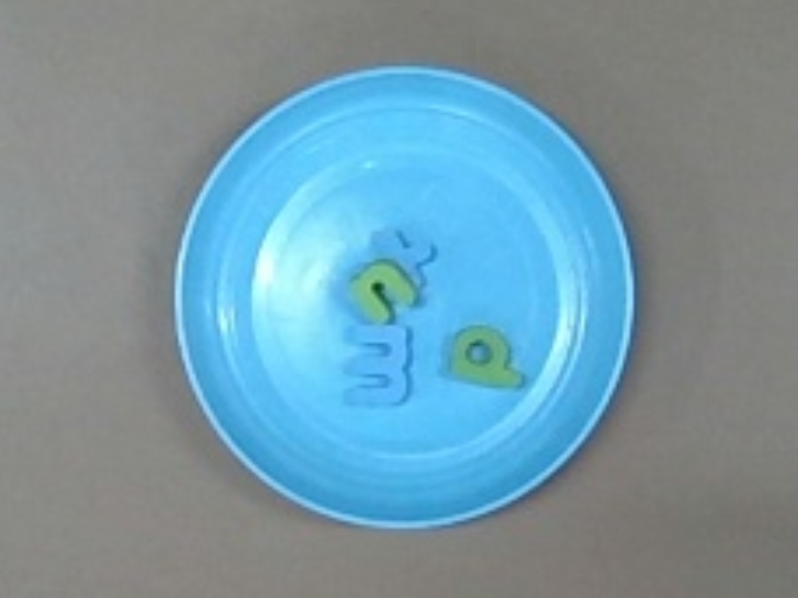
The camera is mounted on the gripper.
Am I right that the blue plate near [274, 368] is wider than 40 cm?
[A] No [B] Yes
[A] No
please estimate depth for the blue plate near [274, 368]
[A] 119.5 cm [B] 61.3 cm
[B] 61.3 cm
